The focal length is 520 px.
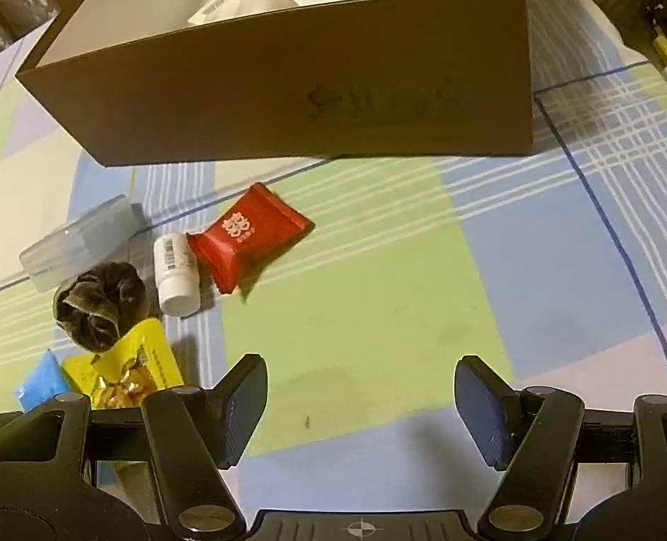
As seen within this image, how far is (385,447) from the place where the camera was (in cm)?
24.3

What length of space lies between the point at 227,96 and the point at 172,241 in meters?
0.095

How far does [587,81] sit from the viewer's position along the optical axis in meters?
0.301

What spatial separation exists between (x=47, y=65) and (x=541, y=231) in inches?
12.88

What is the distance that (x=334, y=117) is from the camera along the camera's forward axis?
11.79 inches

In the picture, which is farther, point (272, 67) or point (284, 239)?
point (284, 239)

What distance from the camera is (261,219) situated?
1.020ft

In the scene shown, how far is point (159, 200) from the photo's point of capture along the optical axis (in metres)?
0.375

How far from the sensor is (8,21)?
144.9 centimetres

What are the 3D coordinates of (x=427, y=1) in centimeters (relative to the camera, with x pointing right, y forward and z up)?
(4.0, 20.6, 11.7)

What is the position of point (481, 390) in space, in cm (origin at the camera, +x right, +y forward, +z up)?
(3.2, 10.9, -2.6)

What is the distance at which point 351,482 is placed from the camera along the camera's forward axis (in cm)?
23.9

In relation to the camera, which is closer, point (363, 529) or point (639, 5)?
point (363, 529)

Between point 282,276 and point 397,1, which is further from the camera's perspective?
point 282,276

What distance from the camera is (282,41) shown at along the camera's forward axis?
0.247 m

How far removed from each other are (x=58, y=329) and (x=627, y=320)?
36.9 cm

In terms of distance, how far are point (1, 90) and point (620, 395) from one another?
0.755 metres

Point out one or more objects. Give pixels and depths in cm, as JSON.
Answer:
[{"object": "desk", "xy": [377, 289], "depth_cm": 28.5}, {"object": "pale bag", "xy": [250, 1], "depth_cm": 35.7}, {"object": "brown cardboard box", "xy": [292, 92], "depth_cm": 28.4}]
